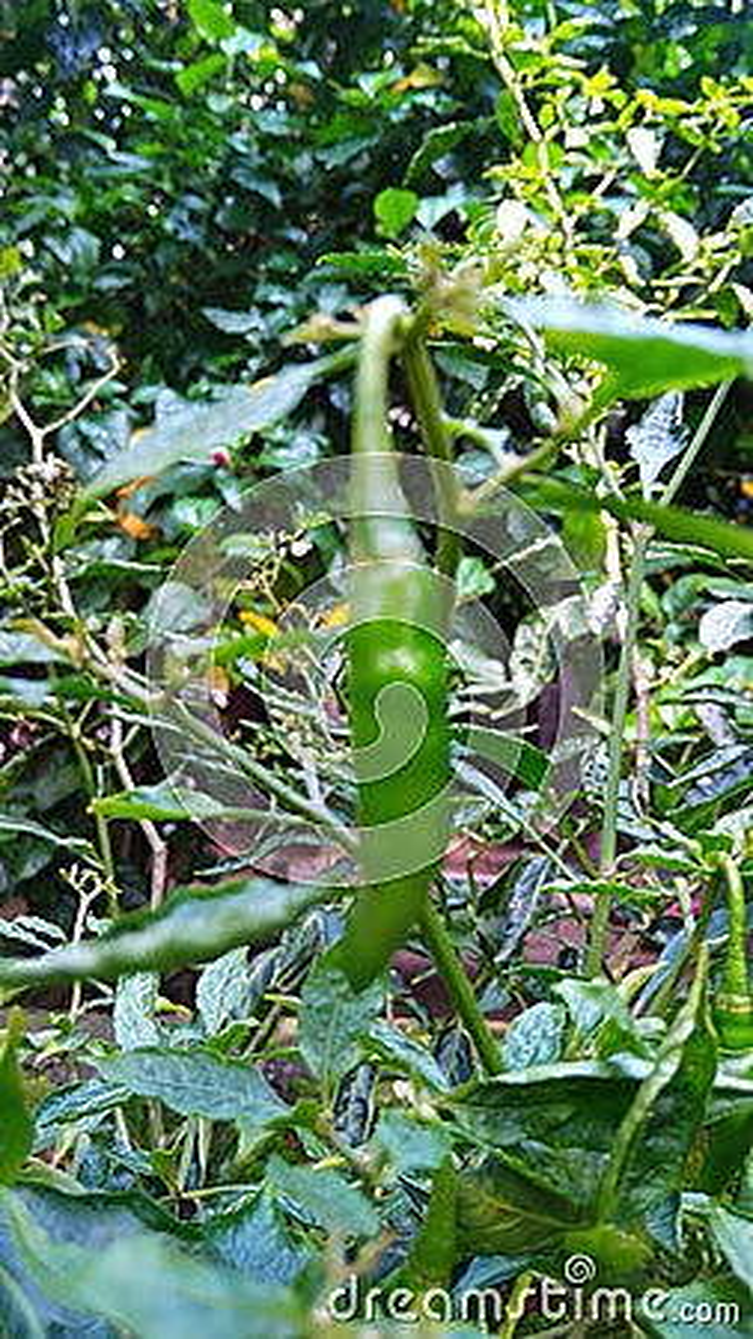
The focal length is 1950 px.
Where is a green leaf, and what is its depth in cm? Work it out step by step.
Pixel: (200, 432)
Edge pixels: (61, 522), (340, 355)
Size in the image = √((340 − 61)² + (522 − 355)²) = 325 px
Physical size ≈ 4.9 cm
Distance = focal length × physical size / size in the image = 1950 × 4.9 / 325 = 29.4 cm
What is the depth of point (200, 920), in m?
0.285
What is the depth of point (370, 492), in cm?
27.1
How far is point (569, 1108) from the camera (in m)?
0.331
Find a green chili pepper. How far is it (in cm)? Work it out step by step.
Pixel: (391, 679)
Edge pixels: (385, 299), (385, 965)
Size in the image = 965 − 299 = 666 px
Physical size ≈ 9.7 cm
Distance = focal length × physical size / size in the image = 1950 × 9.7 / 666 = 28.4 cm
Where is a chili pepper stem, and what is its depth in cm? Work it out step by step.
Pixel: (436, 444)
Edge pixels: (415, 322), (453, 575)
Size in the image = √((453 − 415)² + (575 − 322)²) = 256 px
Physical size ≈ 3.7 cm
Distance = focal length × physical size / size in the image = 1950 × 3.7 / 256 = 28.2 cm
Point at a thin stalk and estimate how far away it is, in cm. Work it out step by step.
Pixel: (623, 679)
Edge pixels: (587, 971), (724, 382)
Size in the image = √((724 − 587)² + (971 − 382)²) = 605 px
Physical size ≈ 14.8 cm
Distance = focal length × physical size / size in the image = 1950 × 14.8 / 605 = 47.7 cm
